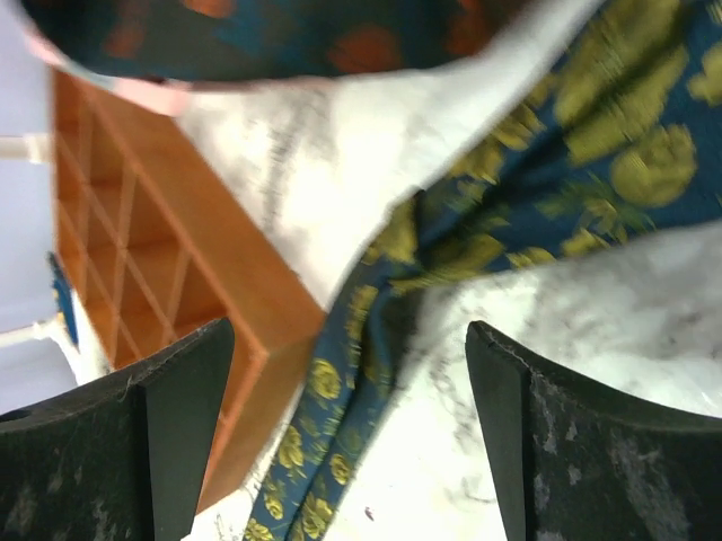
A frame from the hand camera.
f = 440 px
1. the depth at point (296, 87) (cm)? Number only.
23.7
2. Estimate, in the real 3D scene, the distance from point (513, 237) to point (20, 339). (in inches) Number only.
34.3
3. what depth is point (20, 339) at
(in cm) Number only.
73.6
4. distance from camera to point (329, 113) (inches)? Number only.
8.8
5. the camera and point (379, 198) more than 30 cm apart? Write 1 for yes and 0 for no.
0
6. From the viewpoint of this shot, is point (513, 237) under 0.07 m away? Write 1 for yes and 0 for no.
0
